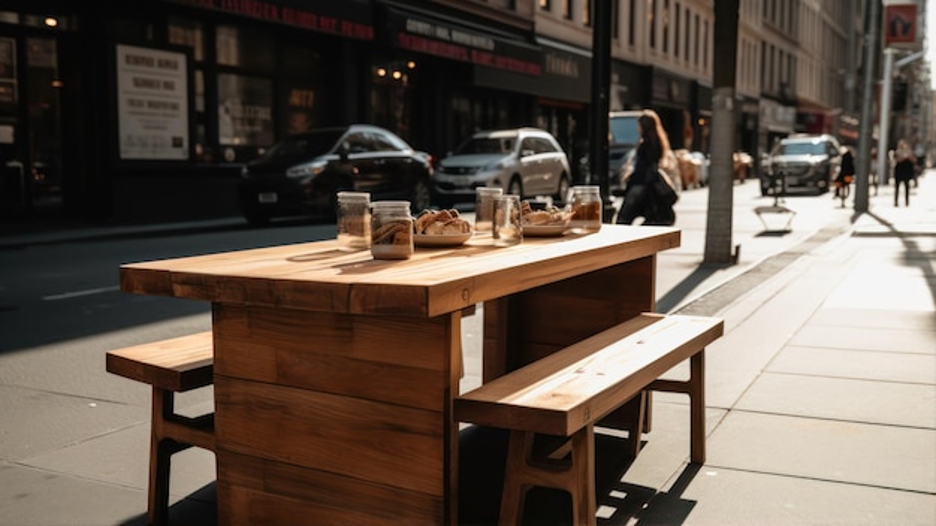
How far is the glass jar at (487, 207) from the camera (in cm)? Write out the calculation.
Edges: (490, 187), (486, 232)
Physical size ≈ 19.7 cm
Size in the image = √((490 − 486)² + (232 − 187)²) = 45 px
Focal length ≈ 1000 px
Distance from the camera = focal length × physical size / size in the image = 1000 × 19.7 / 45 = 437.8 cm
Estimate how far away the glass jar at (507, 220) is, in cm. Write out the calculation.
Edges: (507, 194), (507, 246)
Physical size ≈ 20.4 cm
Size in the image = 246 − 194 = 52 px
Distance from the camera = focal length × physical size / size in the image = 1000 × 20.4 / 52 = 392.3 cm
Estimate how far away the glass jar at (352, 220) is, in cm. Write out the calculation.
Edges: (354, 191), (354, 249)
Physical size ≈ 21.4 cm
Size in the image = 249 − 191 = 58 px
Distance from the camera = focal length × physical size / size in the image = 1000 × 21.4 / 58 = 369.0 cm
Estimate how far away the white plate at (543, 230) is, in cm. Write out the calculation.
Edges: (522, 230), (568, 229)
Physical size ≈ 20.3 cm
Size in the image = √((568 − 522)² + (230 − 229)²) = 46 px
Distance from the camera = focal length × physical size / size in the image = 1000 × 20.3 / 46 = 441.3 cm
